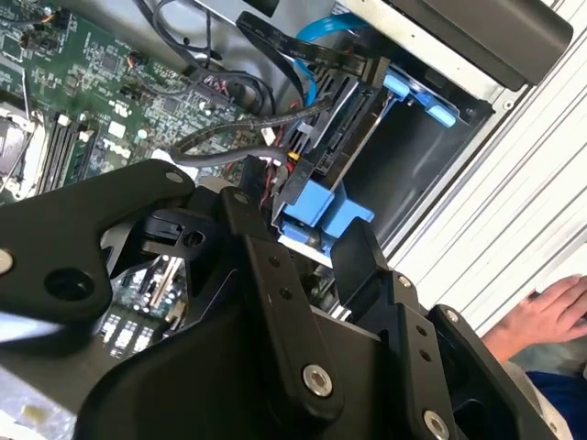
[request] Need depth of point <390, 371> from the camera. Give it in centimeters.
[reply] In camera coordinates, point <390, 371> has a depth of 8.6 cm.
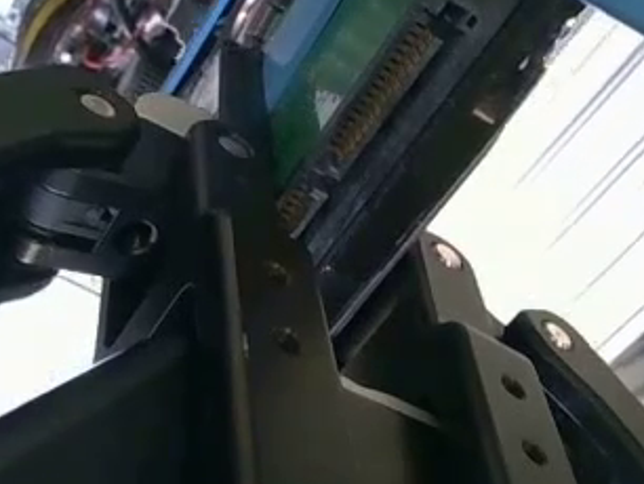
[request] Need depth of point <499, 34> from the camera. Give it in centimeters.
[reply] In camera coordinates, point <499, 34> has a depth of 10.8 cm.
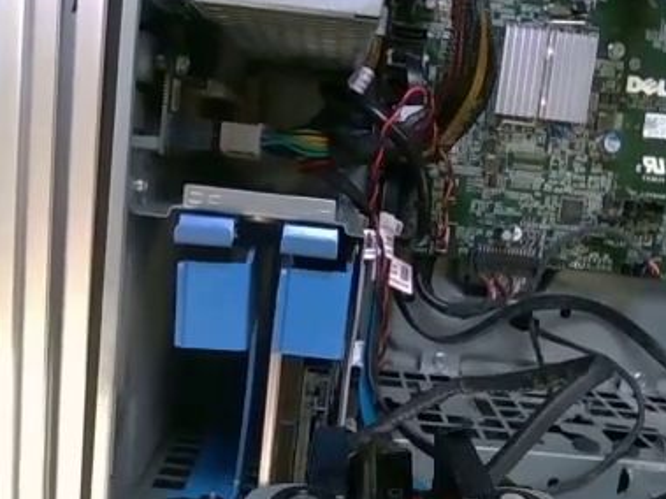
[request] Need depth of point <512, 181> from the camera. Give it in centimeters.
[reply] In camera coordinates, point <512, 181> has a depth of 33.5 cm.
